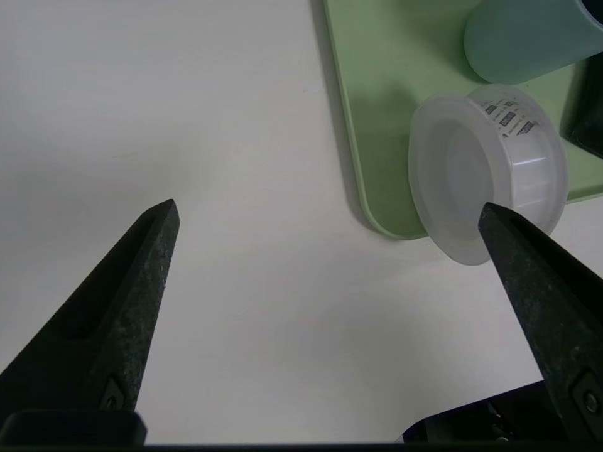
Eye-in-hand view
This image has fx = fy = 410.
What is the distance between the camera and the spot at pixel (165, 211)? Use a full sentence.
The z-distance from the camera to the spot at pixel (165, 211) is 11.3cm.
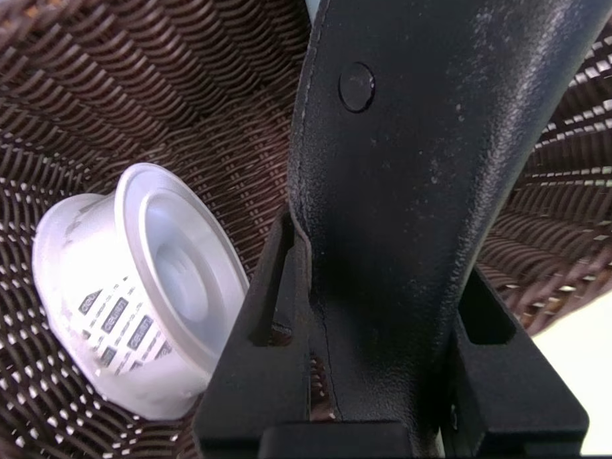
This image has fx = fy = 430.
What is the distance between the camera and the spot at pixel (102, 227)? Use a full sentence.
The z-distance from the camera to the spot at pixel (102, 227) is 15.8cm.
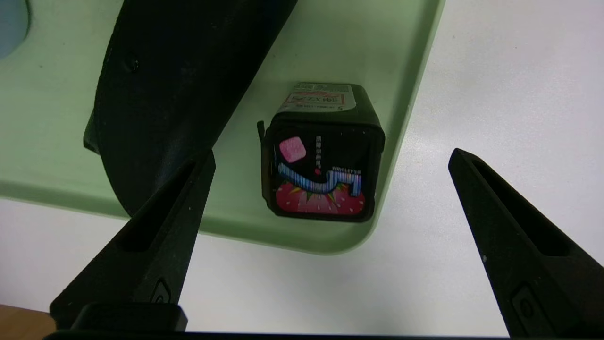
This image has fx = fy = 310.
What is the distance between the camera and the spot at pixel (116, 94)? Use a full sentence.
The z-distance from the camera to the spot at pixel (116, 94) is 15.7cm.
